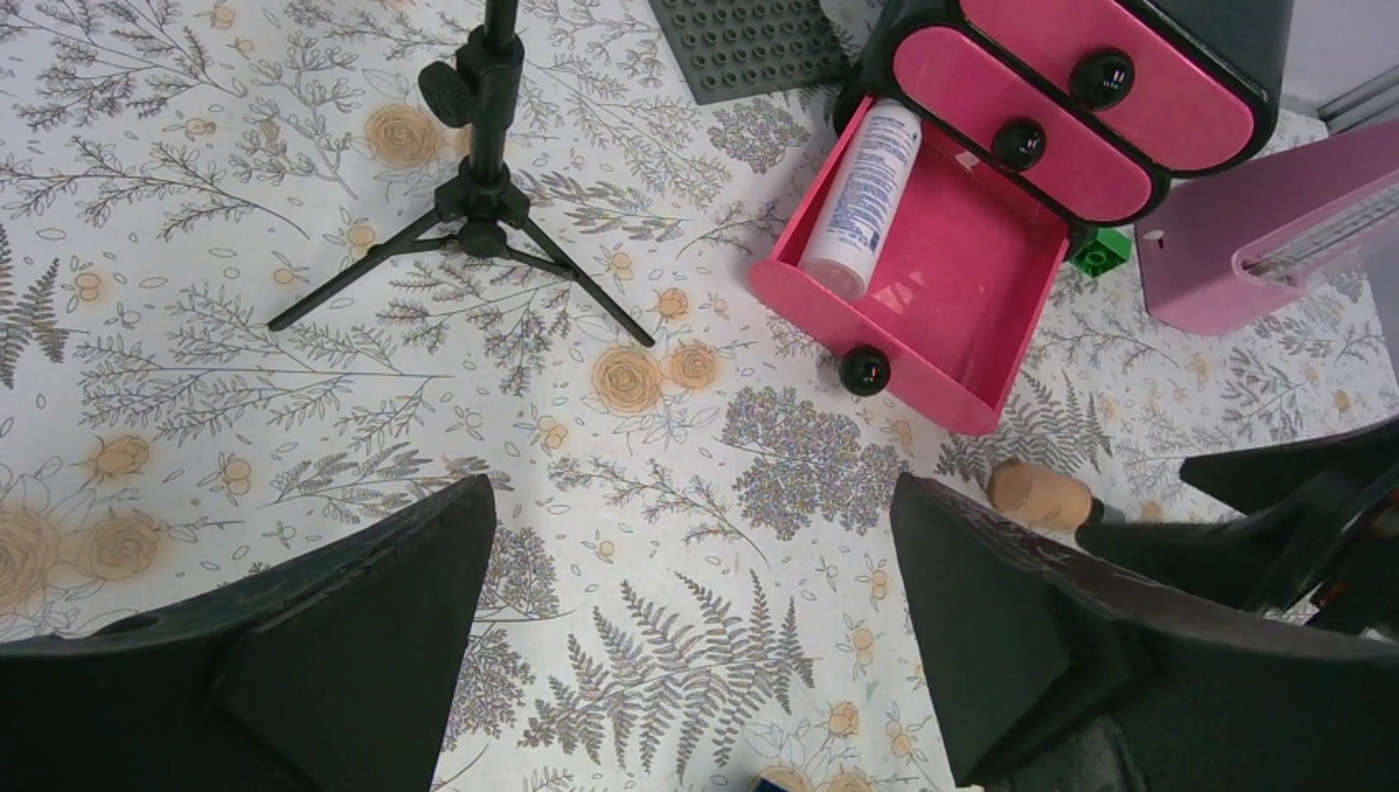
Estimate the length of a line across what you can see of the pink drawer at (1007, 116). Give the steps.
Actual span ≈ 18.0 cm
Opposite edges: (902, 41), (1138, 210)
Span in pixels = sqrt((1138 - 902)^2 + (210 - 41)^2) = 290 px
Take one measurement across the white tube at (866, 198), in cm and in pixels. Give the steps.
Actual span ≈ 4.0 cm
Opposite edges: (832, 185), (895, 210)
Span in pixels = sqrt((895 - 832)^2 + (210 - 185)^2) = 68 px
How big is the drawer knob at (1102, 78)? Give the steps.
Actual span ≈ 2.9 cm
Opposite edges: (1083, 59), (1123, 99)
Span in pixels = sqrt((1123 - 1083)^2 + (99 - 59)^2) = 57 px
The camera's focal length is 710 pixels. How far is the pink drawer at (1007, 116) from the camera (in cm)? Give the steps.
Distance from the camera = focal length * actual span / span in pixels = 710 * 18.0 / 290 = 44.1 cm
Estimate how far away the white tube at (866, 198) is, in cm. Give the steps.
Distance from the camera = focal length * actual span / span in pixels = 710 * 4.0 / 68 = 41.8 cm
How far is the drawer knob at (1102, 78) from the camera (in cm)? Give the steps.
Distance from the camera = focal length * actual span / span in pixels = 710 * 2.9 / 57 = 36.1 cm
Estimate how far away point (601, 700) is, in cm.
34.8
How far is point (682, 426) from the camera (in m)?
0.400
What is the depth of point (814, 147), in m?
0.487
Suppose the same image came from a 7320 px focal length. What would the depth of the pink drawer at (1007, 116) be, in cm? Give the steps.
Distance from the camera = focal length * actual span / span in pixels = 7320 * 18.0 / 290 = 454.3 cm
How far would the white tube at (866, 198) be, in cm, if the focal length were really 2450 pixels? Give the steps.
Distance from the camera = focal length * actual span / span in pixels = 2450 * 4.0 / 68 = 144.1 cm
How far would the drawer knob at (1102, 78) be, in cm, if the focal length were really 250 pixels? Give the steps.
Distance from the camera = focal length * actual span / span in pixels = 250 * 2.9 / 57 = 12.7 cm
